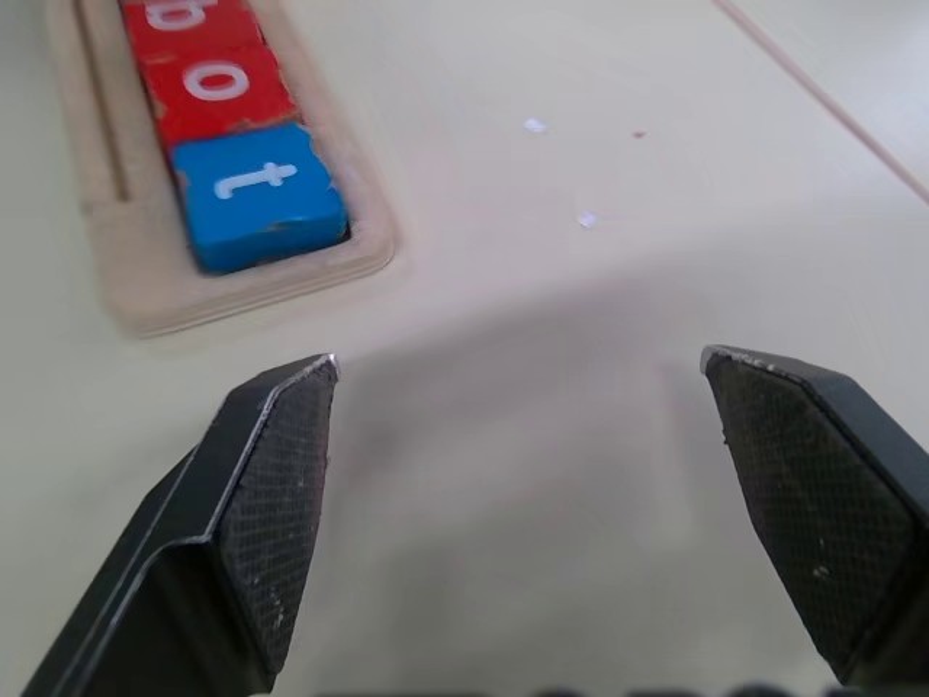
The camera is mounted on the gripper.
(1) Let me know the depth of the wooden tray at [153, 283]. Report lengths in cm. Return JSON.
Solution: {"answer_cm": 11.5}
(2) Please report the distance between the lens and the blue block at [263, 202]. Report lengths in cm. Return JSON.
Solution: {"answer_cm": 12.0}
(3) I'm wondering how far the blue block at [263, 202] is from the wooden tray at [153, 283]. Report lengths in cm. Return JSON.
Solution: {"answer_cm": 2.8}
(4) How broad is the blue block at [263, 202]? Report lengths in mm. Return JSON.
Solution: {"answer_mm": 31}
